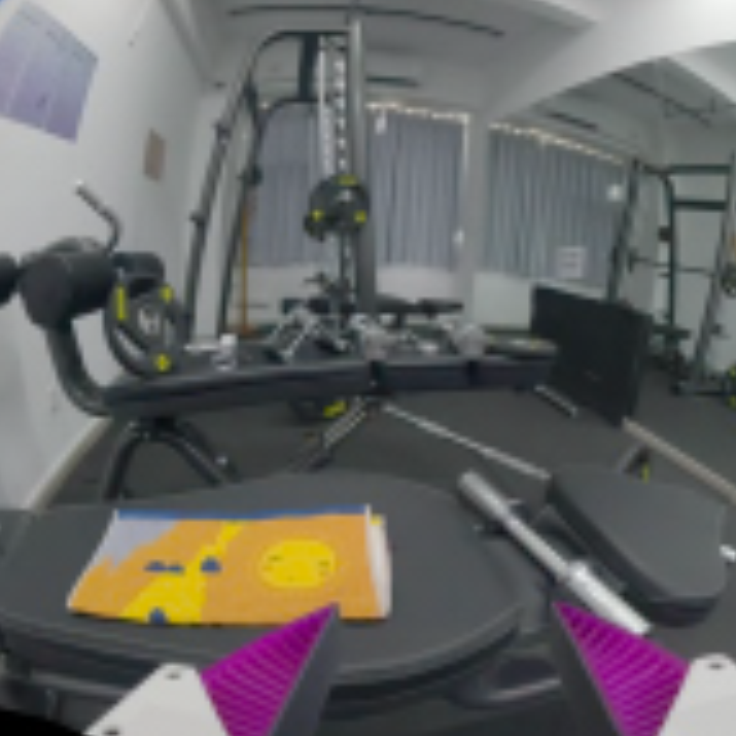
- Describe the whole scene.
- This is a gym with padded black benches, metal racks and weight plates, with grey curtains across the windows at the back. A folded orange and yellow cloth lies on a dark padded surface in front. Two purple, ridged gripper fingers show at the bottom edge.
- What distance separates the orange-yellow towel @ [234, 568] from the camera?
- 441 mm
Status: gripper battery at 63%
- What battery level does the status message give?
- 63%
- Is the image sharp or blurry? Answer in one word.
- Blurry
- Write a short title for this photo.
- Folded cloth on a gym bench
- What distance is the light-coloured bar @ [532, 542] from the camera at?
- 560 mm
